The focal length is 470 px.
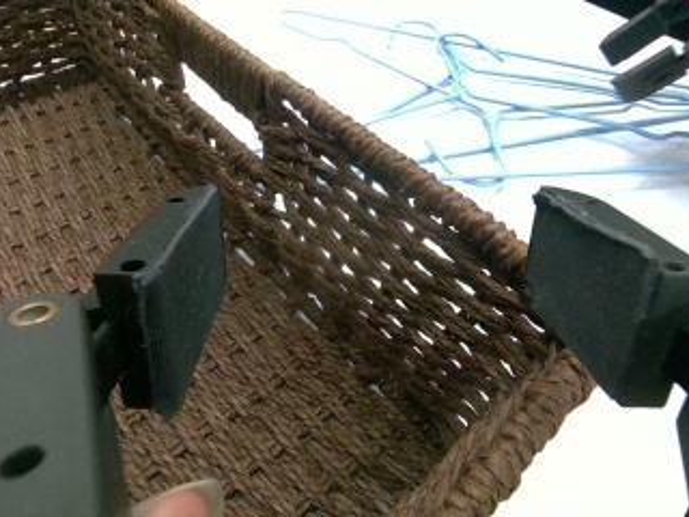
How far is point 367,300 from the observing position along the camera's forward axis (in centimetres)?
19.1

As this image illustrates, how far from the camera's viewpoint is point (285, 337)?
23.2cm

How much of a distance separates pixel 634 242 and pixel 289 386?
0.167 metres

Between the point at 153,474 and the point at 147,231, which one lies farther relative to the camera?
the point at 153,474

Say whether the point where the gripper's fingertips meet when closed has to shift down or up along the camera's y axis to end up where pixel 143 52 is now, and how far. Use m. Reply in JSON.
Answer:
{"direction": "up", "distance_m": 0.108}

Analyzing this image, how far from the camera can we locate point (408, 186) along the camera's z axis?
14.8 cm

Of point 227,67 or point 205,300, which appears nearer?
point 205,300

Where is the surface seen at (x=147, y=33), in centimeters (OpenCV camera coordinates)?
(-10.3, -11.8, 24.3)

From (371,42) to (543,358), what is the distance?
15.10 inches

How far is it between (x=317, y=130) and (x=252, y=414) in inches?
4.90

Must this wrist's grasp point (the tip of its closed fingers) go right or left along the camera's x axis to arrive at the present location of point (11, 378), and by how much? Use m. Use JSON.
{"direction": "left", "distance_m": 0.048}

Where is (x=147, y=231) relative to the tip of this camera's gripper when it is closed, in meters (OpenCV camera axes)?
(-0.042, 0.000, -0.020)

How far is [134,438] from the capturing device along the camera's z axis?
0.194 metres

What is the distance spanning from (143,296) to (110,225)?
0.217 metres

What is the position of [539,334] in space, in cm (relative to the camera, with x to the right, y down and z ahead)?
(5.5, 2.2, 13.2)

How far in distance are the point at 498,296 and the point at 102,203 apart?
0.236 m

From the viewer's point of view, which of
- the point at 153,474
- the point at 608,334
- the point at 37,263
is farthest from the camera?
the point at 37,263

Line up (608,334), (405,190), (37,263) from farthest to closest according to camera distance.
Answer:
(37,263) > (405,190) > (608,334)

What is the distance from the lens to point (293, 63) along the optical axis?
0.399 metres

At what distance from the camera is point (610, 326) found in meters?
0.083

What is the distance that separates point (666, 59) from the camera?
0.304 m

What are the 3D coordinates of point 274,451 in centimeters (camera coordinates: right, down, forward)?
(-3.0, 8.2, 19.7)

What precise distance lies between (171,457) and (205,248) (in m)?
0.132

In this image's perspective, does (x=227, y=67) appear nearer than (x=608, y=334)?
No

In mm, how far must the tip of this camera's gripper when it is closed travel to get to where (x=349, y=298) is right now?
94

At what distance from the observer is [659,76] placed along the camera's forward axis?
0.311 metres

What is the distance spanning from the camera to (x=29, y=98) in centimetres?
32.5
